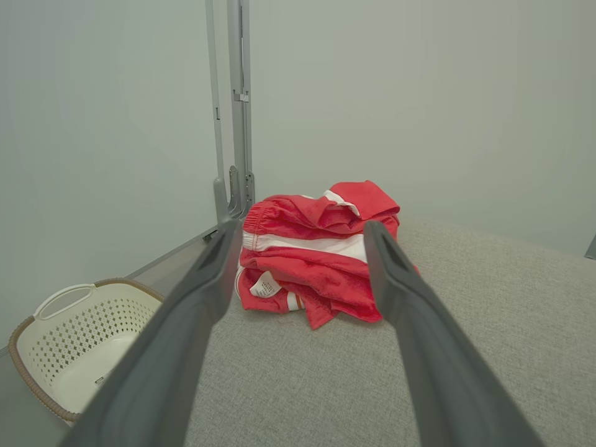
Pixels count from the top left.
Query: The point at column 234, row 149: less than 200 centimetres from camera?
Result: yes
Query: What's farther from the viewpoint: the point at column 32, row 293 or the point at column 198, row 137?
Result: the point at column 198, row 137
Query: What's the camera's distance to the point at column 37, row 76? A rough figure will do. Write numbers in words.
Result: fifty centimetres
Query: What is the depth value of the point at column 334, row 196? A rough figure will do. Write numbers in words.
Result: thirty-four centimetres
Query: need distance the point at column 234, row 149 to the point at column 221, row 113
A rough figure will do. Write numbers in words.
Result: fourteen centimetres
